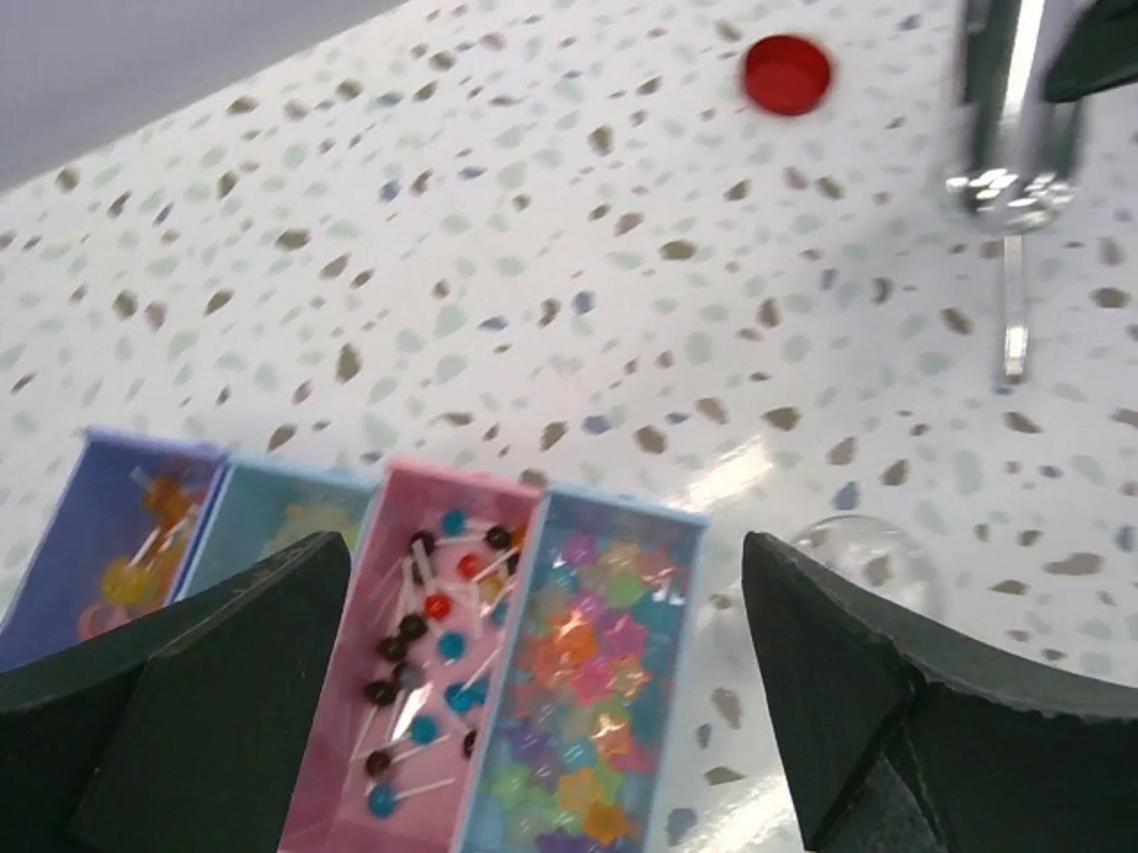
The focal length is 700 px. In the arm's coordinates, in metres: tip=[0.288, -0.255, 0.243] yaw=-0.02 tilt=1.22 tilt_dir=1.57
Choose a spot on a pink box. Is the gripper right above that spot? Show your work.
Pink box: pixel (329, 818)
Where the gripper would land: (581, 639)
Offset right in the image ≈ -0.118 m
Offset up in the image ≈ -0.080 m
Image right, in the arm's axes = (cos(yaw), sin(yaw)) = (cos(-0.02), sin(-0.02)) = (1.000, -0.020)
Image up, in the arm's axes = (-sin(yaw), cos(yaw)) = (0.020, 1.000)
Move = offset right × image right + offset up × image up = -0.118 × (1.000, -0.020) + (-0.080) × (0.020, 1.000) = (-0.120, -0.078) m
New position = tip + move = (0.288, -0.255) + (-0.120, -0.078) = (0.168, -0.333) m
Length of the move = √((-0.120)² + (-0.078)²) = 0.143 m
Lined up (within 0.02 m)? 0.143 ≥ 0.02, so no
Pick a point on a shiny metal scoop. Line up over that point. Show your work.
Shiny metal scoop: pixel (1009, 160)
Where the gripper would land: (581, 639)
Offset right in the image ≈ 0.189 m
Offset up in the image ≈ 0.183 m
Image right, in the arm's axes = (cos(yaw), sin(yaw)) = (cos(-0.02), sin(-0.02)) = (1.000, -0.020)
Image up, in the arm's axes = (-sin(yaw), cos(yaw)) = (0.020, 1.000)
Move = offset right × image right + offset up × image up = 0.189 × (1.000, -0.020) + 0.183 × (0.020, 1.000) = (0.193, 0.179) m
New position = tip + move = (0.288, -0.255) + (0.193, 0.179) = (0.481, -0.076) m
Length of the move = √(0.193² + 0.179²) = 0.263 m
Lined up to begin with (within 0.02 m)? 0.263 ≥ 0.02, so no
